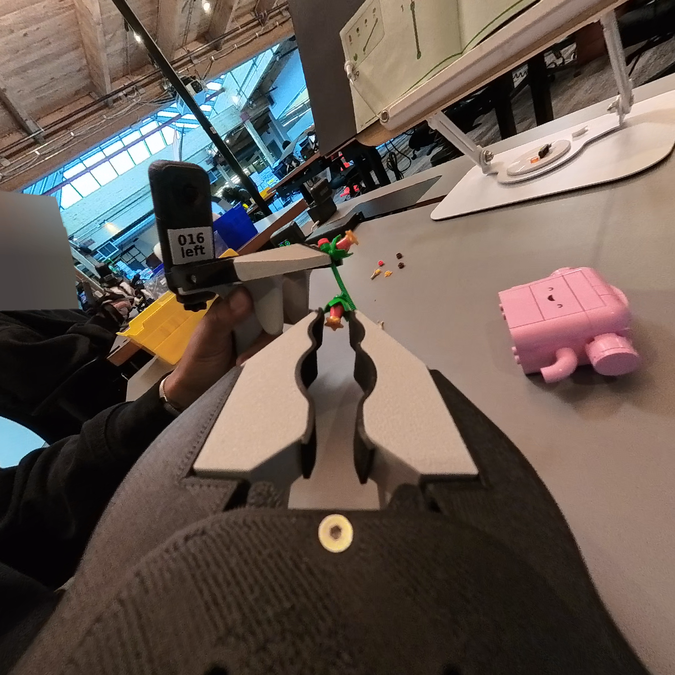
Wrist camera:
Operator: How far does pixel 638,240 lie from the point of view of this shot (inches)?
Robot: That's 7.5 in.
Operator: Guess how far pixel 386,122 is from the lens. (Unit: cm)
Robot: Somewhere near 30.9 cm.
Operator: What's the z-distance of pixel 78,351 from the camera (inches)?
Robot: 36.7 in from the camera.
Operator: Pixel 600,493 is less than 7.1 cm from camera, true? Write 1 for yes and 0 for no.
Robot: 0
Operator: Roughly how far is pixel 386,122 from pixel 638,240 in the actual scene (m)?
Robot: Estimated: 0.255 m.
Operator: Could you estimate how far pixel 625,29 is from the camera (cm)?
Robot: The depth is 122.4 cm.
